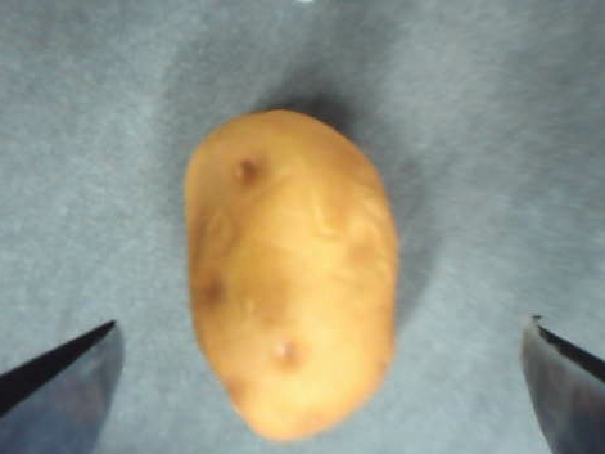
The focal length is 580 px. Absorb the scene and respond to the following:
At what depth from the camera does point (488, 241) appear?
20.4 centimetres

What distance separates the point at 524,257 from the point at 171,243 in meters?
0.12

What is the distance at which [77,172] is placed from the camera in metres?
0.20

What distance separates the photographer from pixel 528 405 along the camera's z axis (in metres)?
0.21

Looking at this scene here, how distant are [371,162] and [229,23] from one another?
66 millimetres

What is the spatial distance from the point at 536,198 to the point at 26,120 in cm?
17.5

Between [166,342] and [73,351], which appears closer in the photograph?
[73,351]

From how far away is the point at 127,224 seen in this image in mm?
198

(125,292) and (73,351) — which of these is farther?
(125,292)

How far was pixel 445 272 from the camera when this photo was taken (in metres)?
0.20

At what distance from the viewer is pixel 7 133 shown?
0.636ft

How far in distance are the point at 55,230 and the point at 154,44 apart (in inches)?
2.75

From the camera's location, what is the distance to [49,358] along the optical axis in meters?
0.11

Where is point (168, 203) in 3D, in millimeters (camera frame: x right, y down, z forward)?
(-45, -8, 198)

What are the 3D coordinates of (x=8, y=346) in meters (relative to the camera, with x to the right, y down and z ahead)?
(-0.098, 0.040, 0.201)

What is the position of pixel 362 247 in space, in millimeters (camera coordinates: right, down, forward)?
(16, 5, 151)

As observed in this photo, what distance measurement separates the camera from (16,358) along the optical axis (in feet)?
0.66

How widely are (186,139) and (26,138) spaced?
51mm

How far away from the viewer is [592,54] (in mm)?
199

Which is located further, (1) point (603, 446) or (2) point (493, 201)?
(2) point (493, 201)

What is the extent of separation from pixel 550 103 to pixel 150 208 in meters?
0.14
